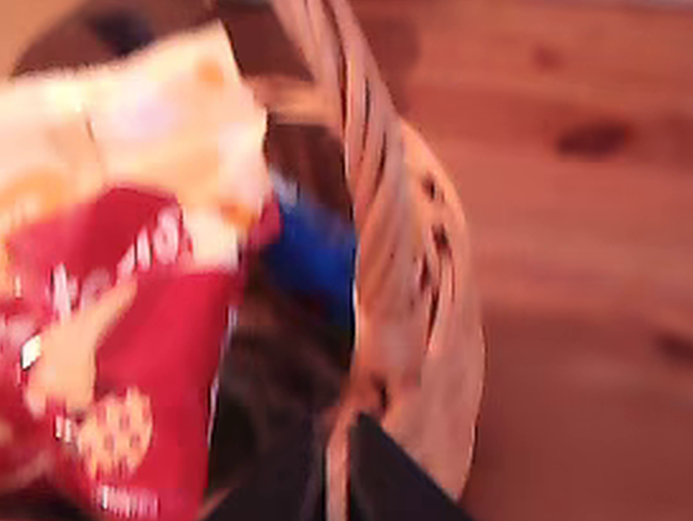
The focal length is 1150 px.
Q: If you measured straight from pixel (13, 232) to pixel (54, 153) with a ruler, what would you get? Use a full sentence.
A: Going straight from pixel (13, 232) to pixel (54, 153) covers 2.7 centimetres.
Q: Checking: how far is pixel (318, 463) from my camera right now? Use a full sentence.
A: From the viewpoint of this photo, pixel (318, 463) is 11.6 centimetres away.
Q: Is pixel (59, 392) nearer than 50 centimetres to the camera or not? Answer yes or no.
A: yes
